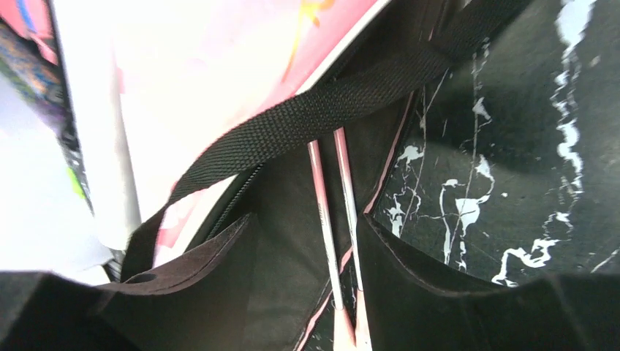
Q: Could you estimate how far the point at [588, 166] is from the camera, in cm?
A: ~14.9 cm
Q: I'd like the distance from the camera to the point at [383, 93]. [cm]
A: ~14.3 cm
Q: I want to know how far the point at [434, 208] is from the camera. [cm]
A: ~20.4 cm
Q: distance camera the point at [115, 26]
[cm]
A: ~24.6 cm
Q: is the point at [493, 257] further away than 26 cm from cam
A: Nope
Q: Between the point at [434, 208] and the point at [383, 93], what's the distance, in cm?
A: ~9.6 cm
